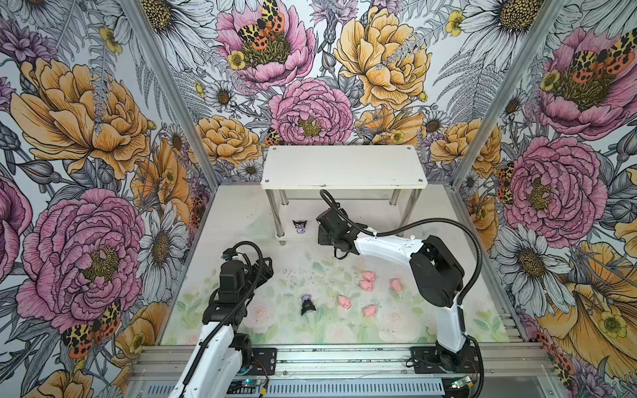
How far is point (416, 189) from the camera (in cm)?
77.5
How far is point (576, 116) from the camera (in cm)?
68.1
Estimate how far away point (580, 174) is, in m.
0.675
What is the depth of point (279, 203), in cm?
105.6
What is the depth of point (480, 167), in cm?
109.8
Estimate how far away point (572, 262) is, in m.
0.698
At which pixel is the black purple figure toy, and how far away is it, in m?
(307, 305), 0.838 m
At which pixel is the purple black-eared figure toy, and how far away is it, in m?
(300, 227), 0.930 m
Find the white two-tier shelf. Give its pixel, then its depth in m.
(284, 169), 0.796 m
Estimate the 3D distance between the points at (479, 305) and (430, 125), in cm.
70.3
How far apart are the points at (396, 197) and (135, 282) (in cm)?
93.7
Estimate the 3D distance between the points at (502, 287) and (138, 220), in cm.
128.0
